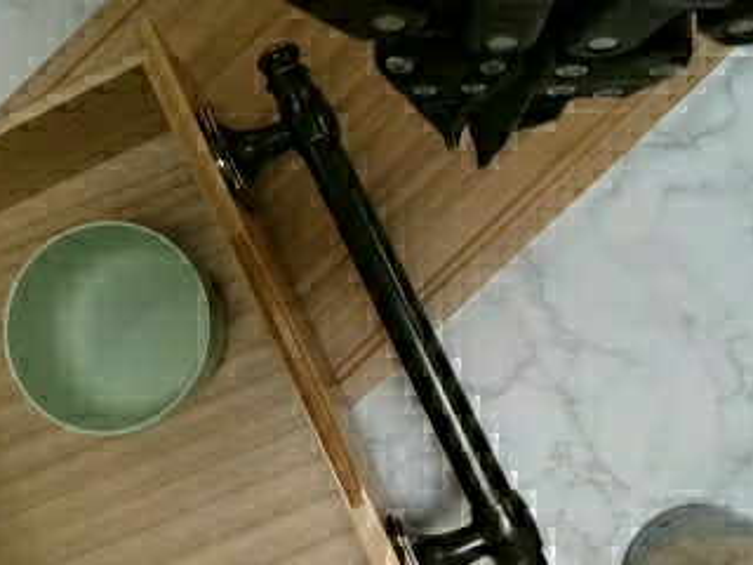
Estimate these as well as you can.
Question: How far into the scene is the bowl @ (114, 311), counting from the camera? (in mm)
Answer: Around 430 mm.

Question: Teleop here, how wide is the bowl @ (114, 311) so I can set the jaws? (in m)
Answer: I'd put it at 0.11 m.

